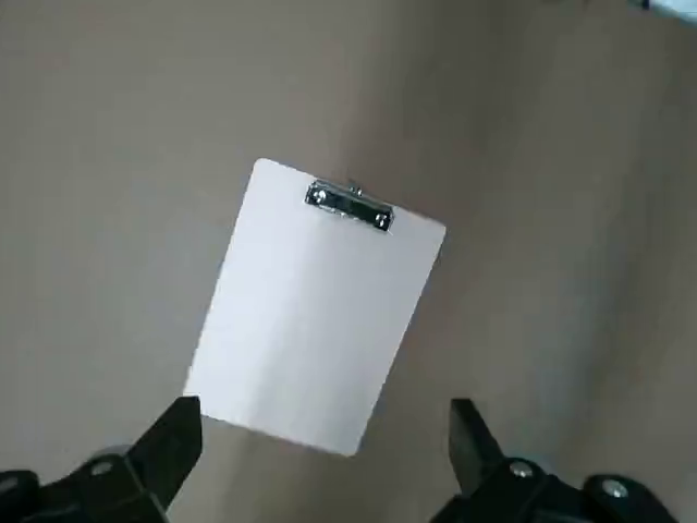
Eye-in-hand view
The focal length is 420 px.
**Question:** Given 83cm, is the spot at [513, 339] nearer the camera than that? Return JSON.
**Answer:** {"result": true}

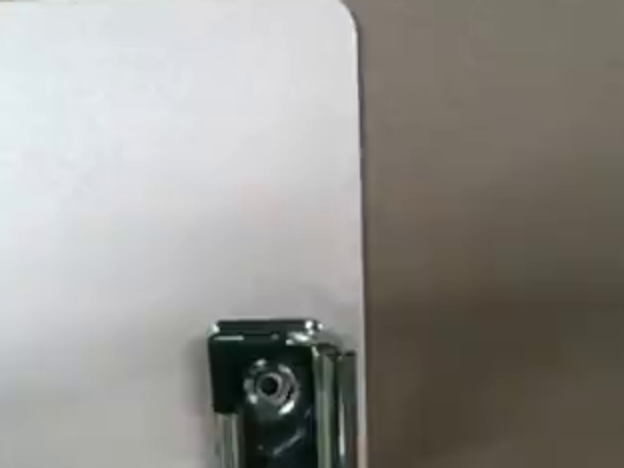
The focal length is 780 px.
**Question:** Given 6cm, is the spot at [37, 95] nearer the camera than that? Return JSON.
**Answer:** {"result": false}

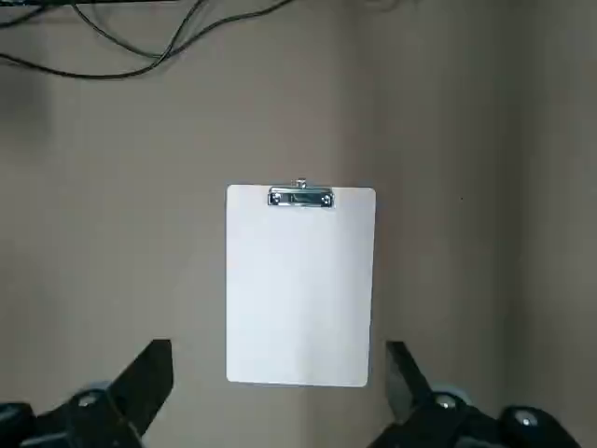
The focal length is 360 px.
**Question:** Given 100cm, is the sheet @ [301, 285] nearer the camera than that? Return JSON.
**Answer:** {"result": true}

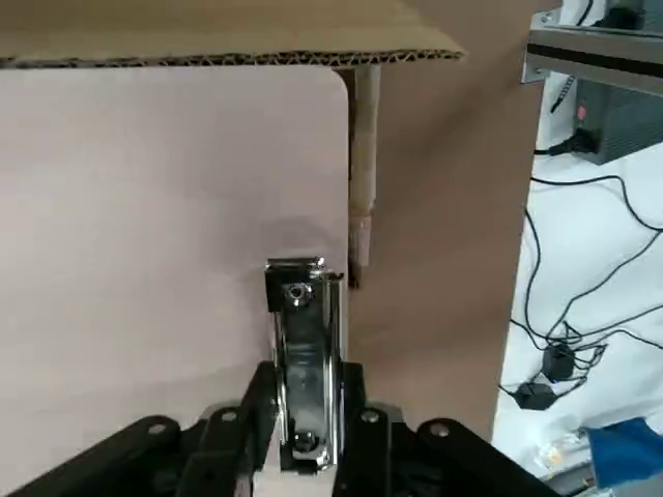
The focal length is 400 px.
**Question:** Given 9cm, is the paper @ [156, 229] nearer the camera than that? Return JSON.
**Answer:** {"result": false}

